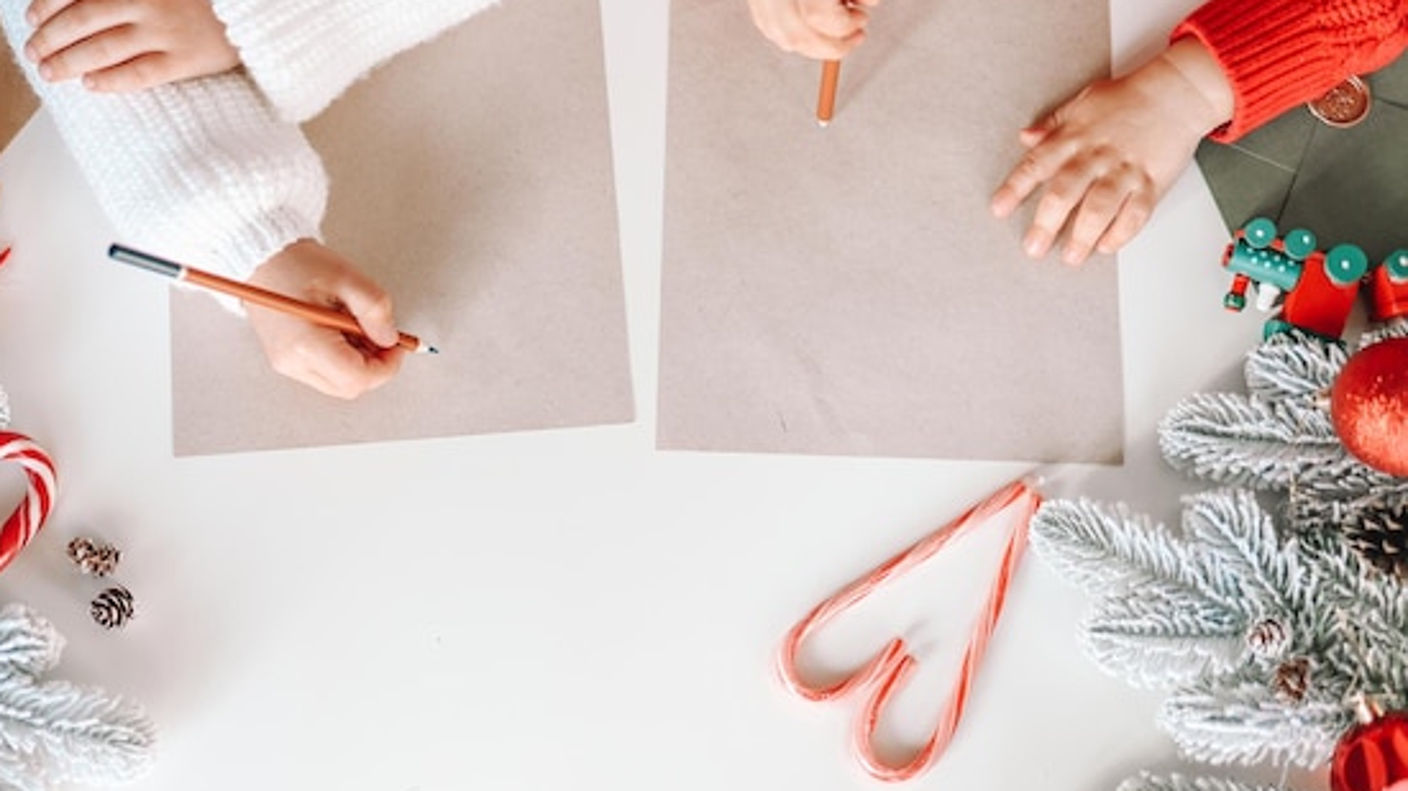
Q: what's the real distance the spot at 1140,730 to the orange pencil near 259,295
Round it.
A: Approx. 47 centimeters
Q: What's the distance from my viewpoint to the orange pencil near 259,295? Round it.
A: Approx. 101 centimeters
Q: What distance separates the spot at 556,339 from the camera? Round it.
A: Approx. 108 centimeters
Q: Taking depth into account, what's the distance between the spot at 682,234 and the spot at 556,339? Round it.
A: Approx. 8 centimeters
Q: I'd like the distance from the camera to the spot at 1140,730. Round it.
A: Approx. 104 centimeters
